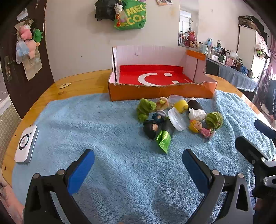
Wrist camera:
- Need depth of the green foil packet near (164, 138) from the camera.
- 0.135 m
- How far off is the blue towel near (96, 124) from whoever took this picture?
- 0.175 m
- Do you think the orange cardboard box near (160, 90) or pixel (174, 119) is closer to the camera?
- pixel (174, 119)
